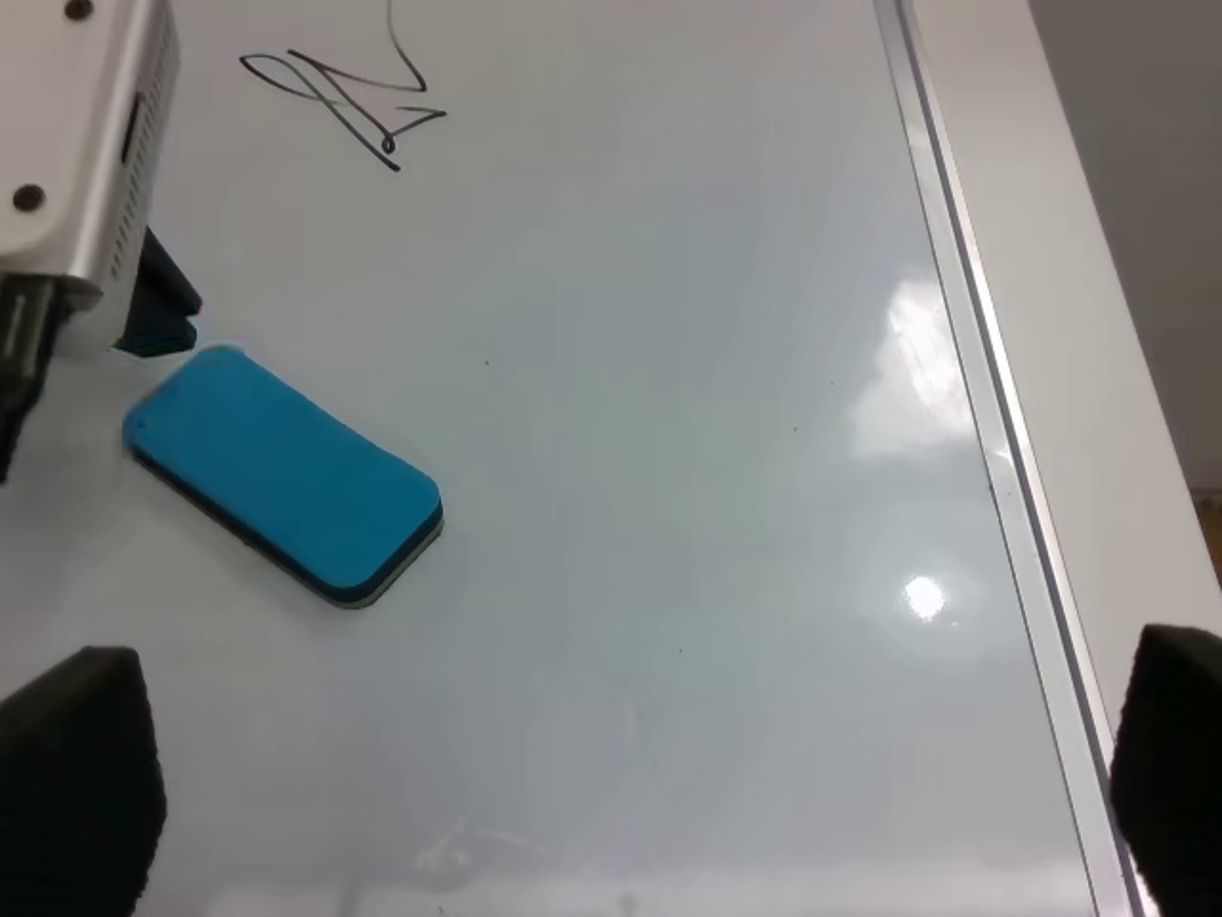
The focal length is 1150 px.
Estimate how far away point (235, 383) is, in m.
0.413
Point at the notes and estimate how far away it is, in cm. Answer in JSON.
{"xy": [344, 98], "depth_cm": 53.3}
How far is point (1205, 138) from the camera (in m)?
0.799
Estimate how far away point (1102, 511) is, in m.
0.443
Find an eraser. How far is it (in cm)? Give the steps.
Location: (283, 476)
Opposite edges: (161, 384), (411, 563)
Size in pixels = √((411 − 161)² + (563 − 384)²) = 307 px
True size ≈ 11.2 cm
Depth = focal length × true size / size in pixels = 1150 × 11.2 / 307 = 42.0 cm
